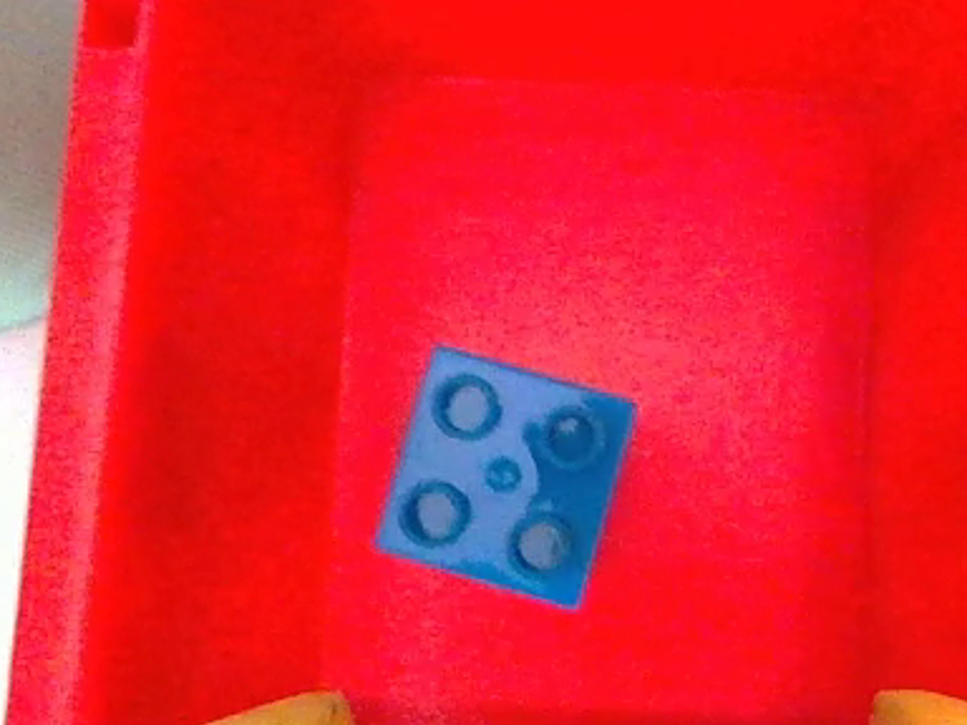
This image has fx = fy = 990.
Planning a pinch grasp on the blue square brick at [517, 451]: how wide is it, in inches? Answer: Roughly 1.2 in
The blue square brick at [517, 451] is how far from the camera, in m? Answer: Roughly 0.146 m
